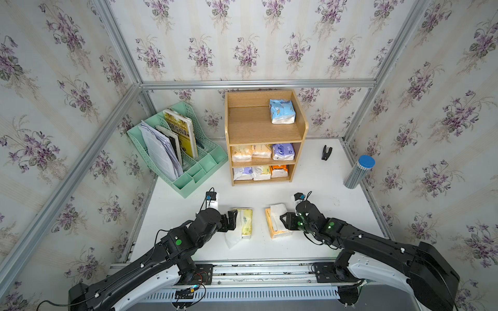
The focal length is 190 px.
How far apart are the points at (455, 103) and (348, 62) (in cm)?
44.9
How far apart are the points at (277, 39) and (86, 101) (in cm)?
78.7
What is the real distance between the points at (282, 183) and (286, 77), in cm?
55.4
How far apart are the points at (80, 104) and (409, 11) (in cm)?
128.7
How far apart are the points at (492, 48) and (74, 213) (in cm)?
136.0
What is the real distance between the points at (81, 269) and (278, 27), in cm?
118.1
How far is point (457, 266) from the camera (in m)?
0.44
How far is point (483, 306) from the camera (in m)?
0.56
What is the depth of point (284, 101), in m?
0.88
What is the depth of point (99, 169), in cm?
73.4
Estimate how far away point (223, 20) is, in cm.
78.4
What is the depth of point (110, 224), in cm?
78.6
